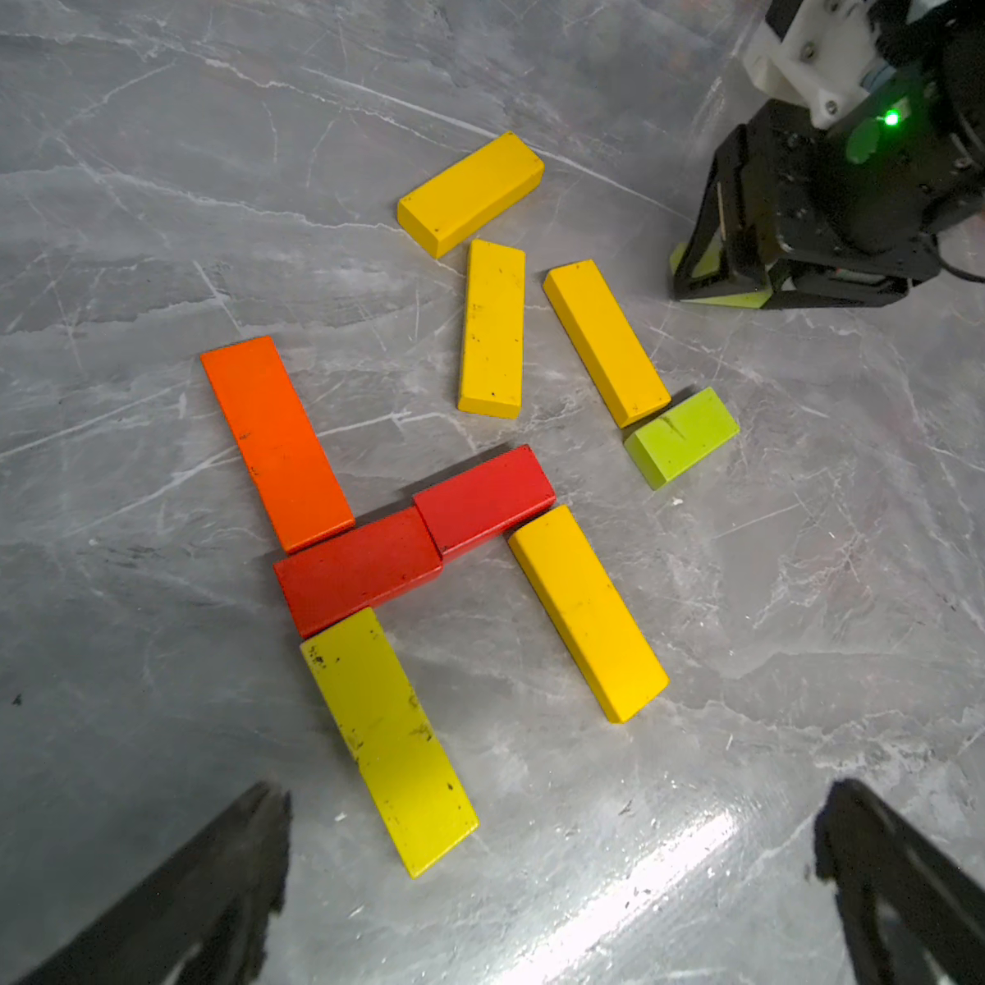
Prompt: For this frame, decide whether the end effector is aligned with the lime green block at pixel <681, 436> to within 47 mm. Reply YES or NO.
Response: NO

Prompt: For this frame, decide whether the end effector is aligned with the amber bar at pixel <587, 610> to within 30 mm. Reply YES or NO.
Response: NO

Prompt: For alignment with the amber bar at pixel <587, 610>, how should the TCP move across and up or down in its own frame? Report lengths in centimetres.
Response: Aligning the claw with the amber bar at pixel <587, 610> in the end effector's frame takes 0.8 cm right and 6.6 cm down.

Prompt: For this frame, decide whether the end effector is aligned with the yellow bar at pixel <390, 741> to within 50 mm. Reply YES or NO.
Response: NO

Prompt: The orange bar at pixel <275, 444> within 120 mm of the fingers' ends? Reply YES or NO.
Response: NO

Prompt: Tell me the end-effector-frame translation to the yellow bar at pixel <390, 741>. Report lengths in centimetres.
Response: The TCP reaches the yellow bar at pixel <390, 741> after a tool-frame translation of 6.7 cm left, 8.3 cm down and 8.4 cm forward.

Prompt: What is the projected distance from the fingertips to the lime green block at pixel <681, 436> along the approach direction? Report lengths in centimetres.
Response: To be level with the lime green block at pixel <681, 436>, the gripper must still advance 21.4 cm.

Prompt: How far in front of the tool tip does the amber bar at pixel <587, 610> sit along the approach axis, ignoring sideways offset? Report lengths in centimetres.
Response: In the gripper's forward direction, the gap from the tips to the amber bar at pixel <587, 610> measures 13.6 cm.

